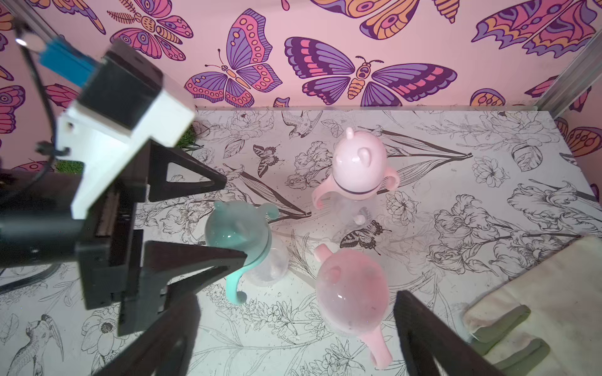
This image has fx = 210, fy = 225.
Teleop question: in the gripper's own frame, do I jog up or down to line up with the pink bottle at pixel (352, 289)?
Down.
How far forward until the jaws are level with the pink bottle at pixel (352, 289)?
5.4 centimeters.
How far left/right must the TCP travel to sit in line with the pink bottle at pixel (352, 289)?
Right 4.4 centimeters.
